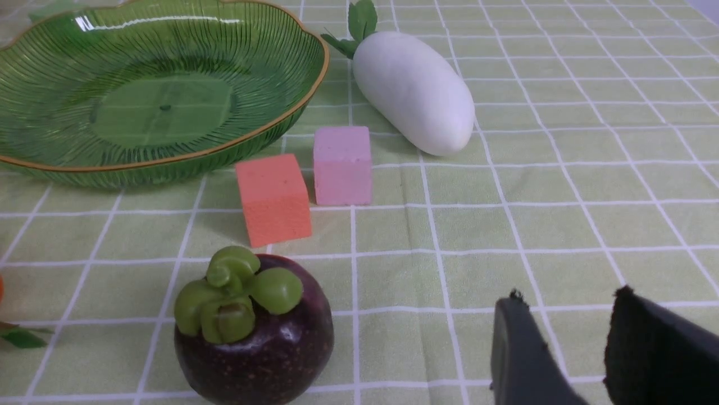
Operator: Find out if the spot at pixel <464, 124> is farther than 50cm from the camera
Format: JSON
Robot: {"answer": false}
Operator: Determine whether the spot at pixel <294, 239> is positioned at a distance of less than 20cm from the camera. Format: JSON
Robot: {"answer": false}
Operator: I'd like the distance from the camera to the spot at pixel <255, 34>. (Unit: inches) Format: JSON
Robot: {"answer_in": 16.9}
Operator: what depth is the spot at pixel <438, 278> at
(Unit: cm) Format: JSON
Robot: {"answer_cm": 27.4}
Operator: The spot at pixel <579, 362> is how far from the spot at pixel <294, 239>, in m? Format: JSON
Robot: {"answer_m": 0.161}
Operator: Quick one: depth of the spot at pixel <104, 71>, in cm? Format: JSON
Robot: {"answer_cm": 41.7}
